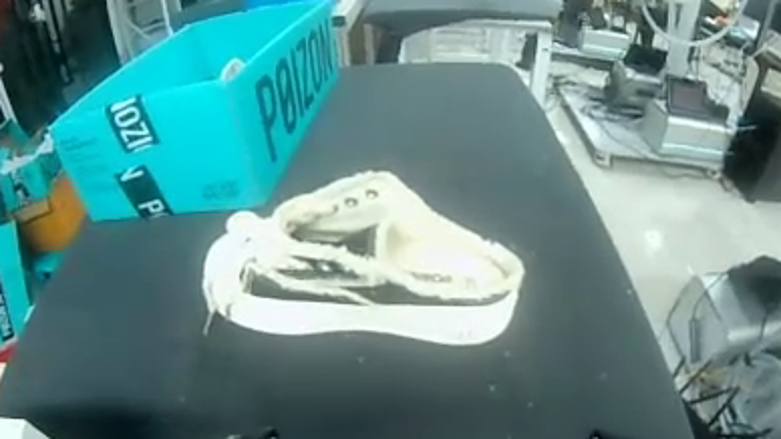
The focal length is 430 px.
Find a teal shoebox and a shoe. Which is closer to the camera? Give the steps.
Teal shoebox: pixel (190, 131), depth ~ 36.1 cm
Shoe: pixel (423, 295), depth ~ 31.0 cm
Depths: 31.0 < 36.1
Closer: shoe
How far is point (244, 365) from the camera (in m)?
0.322
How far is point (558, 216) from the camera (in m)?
0.442
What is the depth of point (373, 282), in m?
0.272
